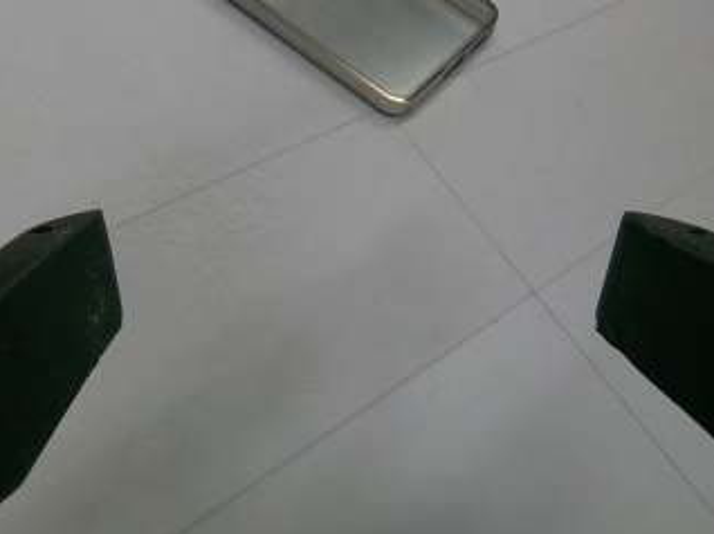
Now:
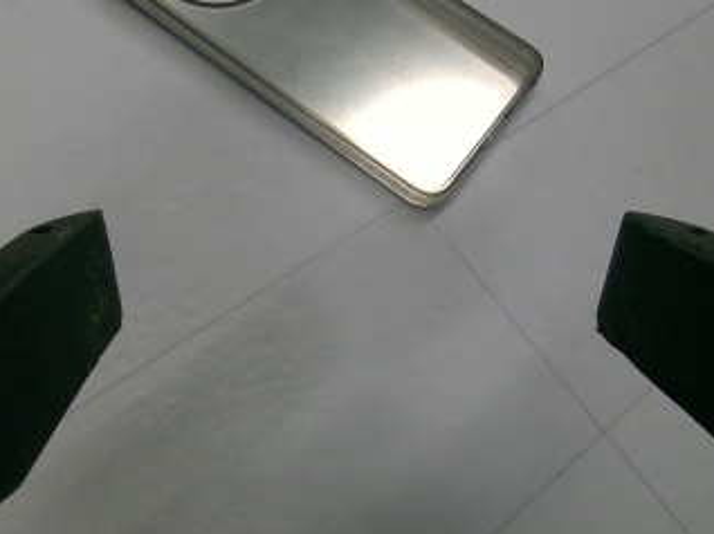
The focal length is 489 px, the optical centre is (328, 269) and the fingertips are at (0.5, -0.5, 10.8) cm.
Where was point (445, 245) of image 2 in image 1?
[408, 144]
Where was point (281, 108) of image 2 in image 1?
[273, 25]
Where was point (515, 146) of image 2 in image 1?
[473, 79]
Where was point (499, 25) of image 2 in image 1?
out of view
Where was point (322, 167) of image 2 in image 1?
[305, 73]
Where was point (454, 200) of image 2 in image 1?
[419, 113]
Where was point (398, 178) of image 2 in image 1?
[371, 81]
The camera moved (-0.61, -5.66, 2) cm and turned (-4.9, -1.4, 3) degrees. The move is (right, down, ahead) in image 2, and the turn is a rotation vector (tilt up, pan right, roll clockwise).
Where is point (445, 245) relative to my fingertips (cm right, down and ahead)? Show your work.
Match in image 1: (408, 144)
Lens distortion: small
Corrected for the turn = (408, 144) rotated by (4.9, 1.4, -3) degrees = (415, 93)
Disparity in y = 93 - 245 = -152 px
Pixels from centre = 93 - 269 = -176 px
Depth = (focal length * move down - pixels from centre * move ahead) / disparity = (489 * (-5.66) - (-176) * 2) / (-152) = (-2767.74 - (-352)) / (-152) = -2415.74 / (-152) = 15.9 cm
Right of the camera = (x - centre x) * depth / focal length = (445 - 328) * 15.9 / 489 = 3.8 cm
Down from the camera = (y - centre y) * depth / focal length = (245 - 269) * 15.9 / 489 = -0.8 cm
Offset = (right, down, depth) - fingertips = (3.8, -0.8, 15.9) - (0.5, -0.5, 10.8) = (3.3, -0.3, 5.1) cm
If I closed now, would that point be between the fingertips? no
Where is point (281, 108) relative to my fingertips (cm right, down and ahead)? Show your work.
Match in image 1: (273, 25)
Lens distortion: small
Corrected for the turn = (273, 25) rotated by (4.9, 1.4, -3) degrees = (268, -26)
Disparity in y = -26 - 108 = -134 px
Pixels from centre = -26 - 269 = -295 px
Depth = (focal length * move down - pixels from centre * move ahead) / disparity = (489 * (-5.66) - (-295) * 2) / (-134) = (-2767.74 - (-590)) / (-134) = -2177.74 / (-134) = 16.3 cm
Right of the camera = (x - centre x) * depth / focal length = (281 - 328) * 16.3 / 489 = -1.6 cm
Down from the camera = (y - centre y) * depth / focal length = (108 - 269) * 16.3 / 489 = -5.4 cm
Offset = (right, down, depth) - fingertips = (-1.6, -5.4, 16.3) - (0.5, -0.5, 10.8) = (-2.1, -4.9, 5.5) cm
If I closed now, would that point be between the fingertips? no
